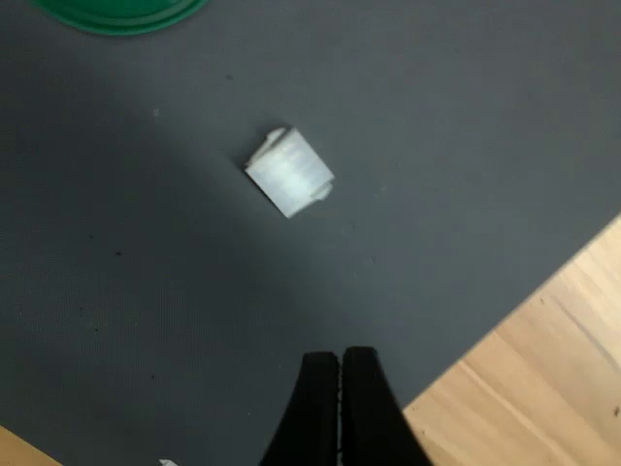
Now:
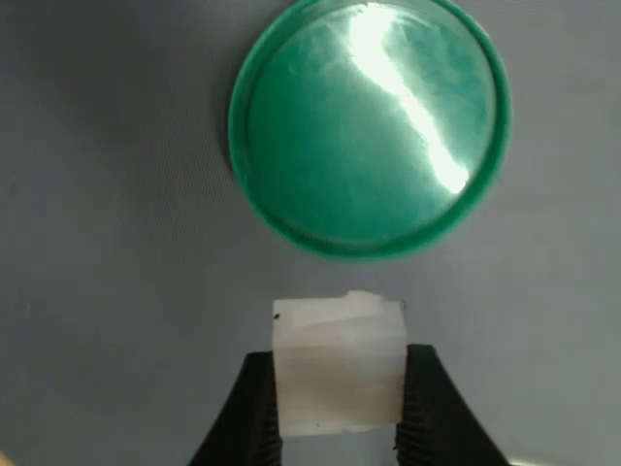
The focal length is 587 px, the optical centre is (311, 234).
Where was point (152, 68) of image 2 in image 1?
out of view
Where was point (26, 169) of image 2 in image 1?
out of view
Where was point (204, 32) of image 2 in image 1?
out of view
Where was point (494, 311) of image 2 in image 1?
[294, 66]
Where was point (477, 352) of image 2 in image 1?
[297, 117]
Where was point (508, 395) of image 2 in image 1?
[346, 156]
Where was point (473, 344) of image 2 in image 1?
[288, 108]
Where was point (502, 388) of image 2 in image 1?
[336, 151]
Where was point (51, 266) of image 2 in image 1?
out of view
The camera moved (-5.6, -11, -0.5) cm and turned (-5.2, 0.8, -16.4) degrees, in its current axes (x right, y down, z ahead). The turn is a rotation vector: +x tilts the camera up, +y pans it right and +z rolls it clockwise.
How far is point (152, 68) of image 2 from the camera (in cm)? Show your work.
Same point in image 1: out of view, so can't triangulate
Depth by eye ≈ 18.1 cm
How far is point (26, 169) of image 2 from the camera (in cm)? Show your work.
Same point in image 1: out of view, so can't triangulate
Depth by eye ≈ 19.0 cm
